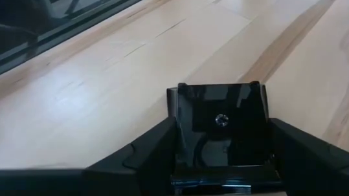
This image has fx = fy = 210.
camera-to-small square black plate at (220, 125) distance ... 10.7 cm.
